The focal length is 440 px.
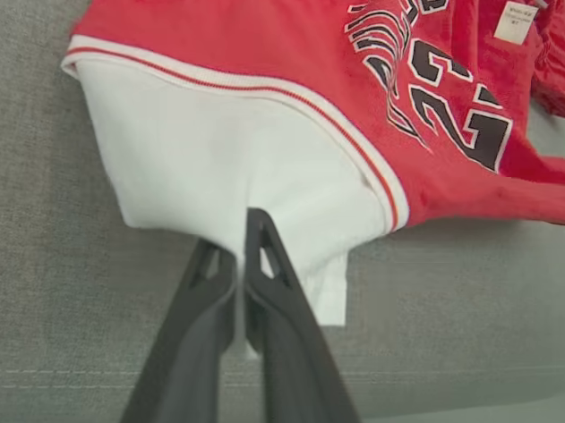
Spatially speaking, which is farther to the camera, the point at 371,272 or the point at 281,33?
the point at 371,272

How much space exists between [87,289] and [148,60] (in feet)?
0.322

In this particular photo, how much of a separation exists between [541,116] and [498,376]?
286 millimetres

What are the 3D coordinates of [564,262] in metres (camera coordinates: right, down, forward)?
(0.261, 0.047, 0.441)

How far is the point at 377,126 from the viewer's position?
260 mm

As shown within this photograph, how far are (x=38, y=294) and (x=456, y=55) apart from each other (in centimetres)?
33.9

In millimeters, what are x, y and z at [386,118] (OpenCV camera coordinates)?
(61, -56, 270)

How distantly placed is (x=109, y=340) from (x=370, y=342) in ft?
0.509

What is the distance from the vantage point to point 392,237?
0.279m

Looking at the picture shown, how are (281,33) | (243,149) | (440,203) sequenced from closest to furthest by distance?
(243,149) → (281,33) → (440,203)

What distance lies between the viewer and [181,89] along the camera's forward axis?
17.5cm

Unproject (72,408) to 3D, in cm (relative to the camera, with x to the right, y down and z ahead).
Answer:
(-8.4, 7.9, 16.7)

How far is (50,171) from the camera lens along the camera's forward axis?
158 mm

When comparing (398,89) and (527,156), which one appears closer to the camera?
(398,89)

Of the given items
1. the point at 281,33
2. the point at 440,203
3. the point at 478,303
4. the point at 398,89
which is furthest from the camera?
the point at 478,303

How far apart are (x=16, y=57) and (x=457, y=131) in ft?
0.936

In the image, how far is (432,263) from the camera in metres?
0.305

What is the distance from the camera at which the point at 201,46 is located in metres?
0.200

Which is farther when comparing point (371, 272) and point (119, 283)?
point (371, 272)

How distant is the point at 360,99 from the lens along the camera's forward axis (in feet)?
0.861

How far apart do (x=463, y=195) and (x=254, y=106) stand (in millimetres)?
145

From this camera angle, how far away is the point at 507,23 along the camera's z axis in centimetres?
37.9

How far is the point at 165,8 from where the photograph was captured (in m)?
0.199
